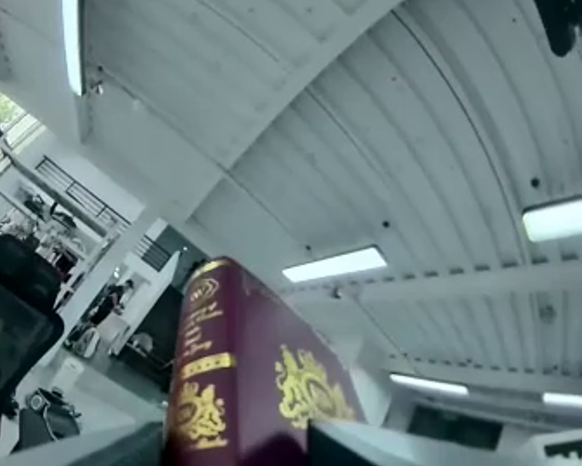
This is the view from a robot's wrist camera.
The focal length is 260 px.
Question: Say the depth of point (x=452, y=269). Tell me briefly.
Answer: The depth is 2.31 m.

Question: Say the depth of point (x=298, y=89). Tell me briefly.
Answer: The depth is 1.62 m.

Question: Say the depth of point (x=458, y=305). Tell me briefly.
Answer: The depth is 2.58 m.

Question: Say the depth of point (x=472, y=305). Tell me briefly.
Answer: The depth is 2.47 m.

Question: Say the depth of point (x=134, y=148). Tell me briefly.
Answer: The depth is 2.98 m.

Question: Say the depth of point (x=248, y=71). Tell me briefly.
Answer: The depth is 1.84 m.

